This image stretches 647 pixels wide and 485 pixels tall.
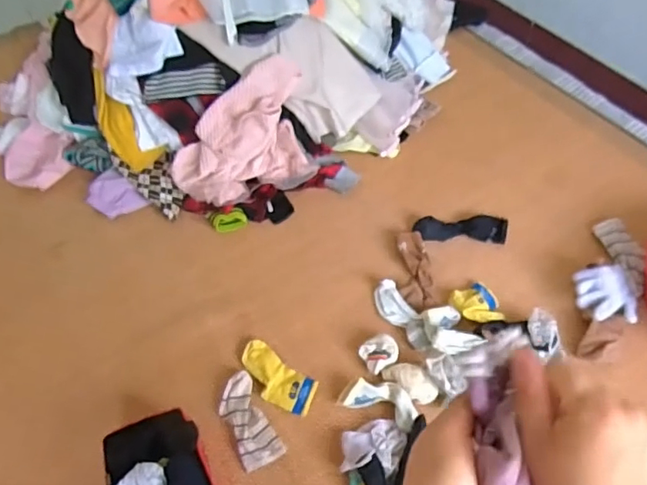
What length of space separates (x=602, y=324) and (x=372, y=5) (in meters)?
0.836

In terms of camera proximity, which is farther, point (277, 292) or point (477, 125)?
point (477, 125)

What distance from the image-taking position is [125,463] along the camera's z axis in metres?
0.756

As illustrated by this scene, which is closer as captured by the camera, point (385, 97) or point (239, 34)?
point (239, 34)

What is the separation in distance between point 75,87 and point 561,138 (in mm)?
1068

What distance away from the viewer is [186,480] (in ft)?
2.459

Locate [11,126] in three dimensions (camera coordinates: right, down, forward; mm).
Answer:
(-720, -268, 1225)

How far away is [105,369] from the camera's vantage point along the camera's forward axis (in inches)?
37.34

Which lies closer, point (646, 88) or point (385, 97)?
point (385, 97)

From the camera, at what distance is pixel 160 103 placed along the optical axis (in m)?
1.109

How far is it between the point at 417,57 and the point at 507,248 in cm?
53.6

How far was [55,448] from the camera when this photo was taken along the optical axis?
2.899 ft

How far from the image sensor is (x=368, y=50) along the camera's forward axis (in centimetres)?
119.3

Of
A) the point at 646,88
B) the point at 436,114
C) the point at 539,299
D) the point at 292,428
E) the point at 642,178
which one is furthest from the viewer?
the point at 646,88

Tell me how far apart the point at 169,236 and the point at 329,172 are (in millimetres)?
356

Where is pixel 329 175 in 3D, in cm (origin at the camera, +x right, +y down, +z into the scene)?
(1.2, -14.1, 112.1)

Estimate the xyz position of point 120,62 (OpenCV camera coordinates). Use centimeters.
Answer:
(-41.6, -36.9, 108.6)

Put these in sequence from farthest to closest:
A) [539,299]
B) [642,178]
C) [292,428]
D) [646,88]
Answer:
[646,88]
[642,178]
[539,299]
[292,428]

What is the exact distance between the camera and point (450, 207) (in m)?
1.082

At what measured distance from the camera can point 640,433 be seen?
0.985 feet

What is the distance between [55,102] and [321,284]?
0.769 meters

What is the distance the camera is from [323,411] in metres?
0.879

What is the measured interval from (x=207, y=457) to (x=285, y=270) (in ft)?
1.192
